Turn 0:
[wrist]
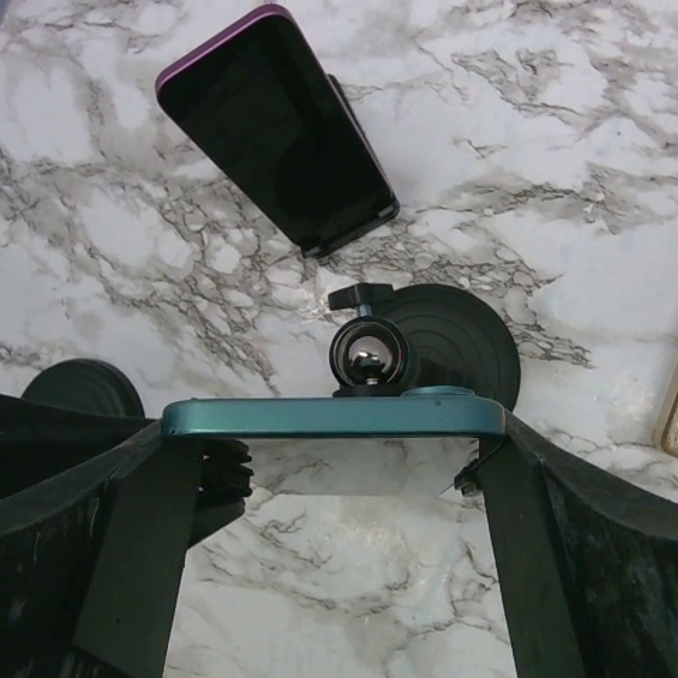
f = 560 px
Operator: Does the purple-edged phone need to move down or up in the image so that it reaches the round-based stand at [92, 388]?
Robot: down
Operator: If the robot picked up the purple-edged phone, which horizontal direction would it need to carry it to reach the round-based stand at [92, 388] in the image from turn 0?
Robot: left
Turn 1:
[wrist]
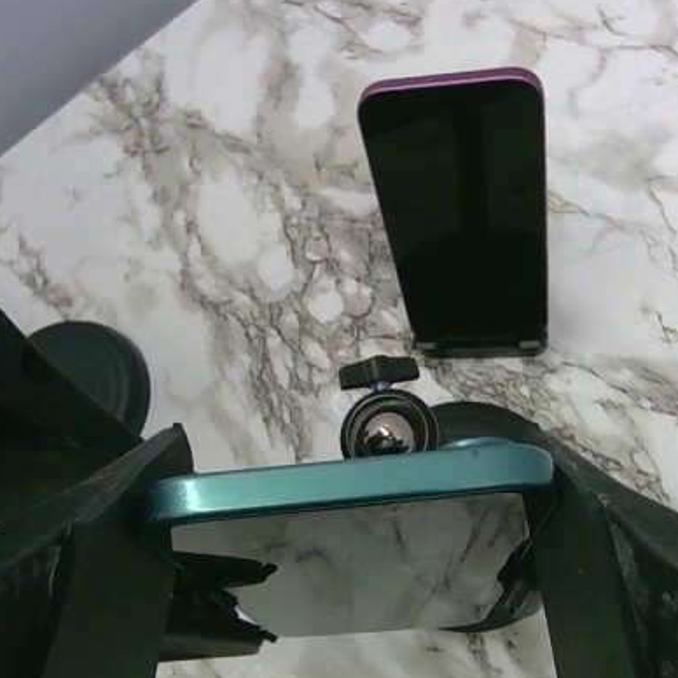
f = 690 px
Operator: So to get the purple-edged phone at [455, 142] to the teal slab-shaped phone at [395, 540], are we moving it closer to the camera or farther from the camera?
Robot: closer
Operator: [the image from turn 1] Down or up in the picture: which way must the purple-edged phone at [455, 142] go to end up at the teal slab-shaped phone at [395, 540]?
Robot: down
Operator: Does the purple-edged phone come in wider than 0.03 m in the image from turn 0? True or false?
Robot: true
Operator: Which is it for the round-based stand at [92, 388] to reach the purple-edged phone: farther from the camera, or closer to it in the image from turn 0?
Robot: closer
